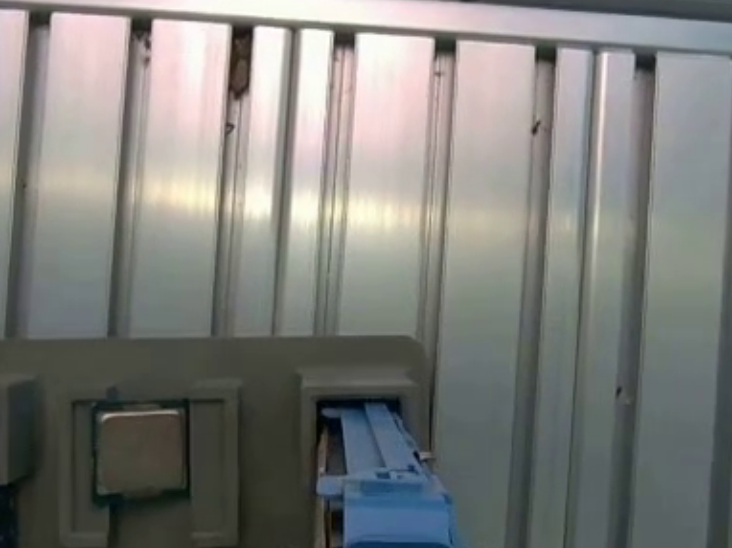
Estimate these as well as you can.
Camera-to-point at (604,487) range, in millimetres? 299 mm
Find the depth of the point at (389,382). I need it in millimetres. 258 mm
Judging from the image, how far is the point at (604,487) from the point at (125,478), in millimetres? 183 mm
How far is the point at (160,430) from me, looking through this camera, in millimetres? 273 mm
Estimate the distance between the camera and the point at (537,372). I need it in millimetres. 299 mm
Measure the straight-line distance from the point at (77,501) to the point at (389,382). I need it in millimetres. 122 mm
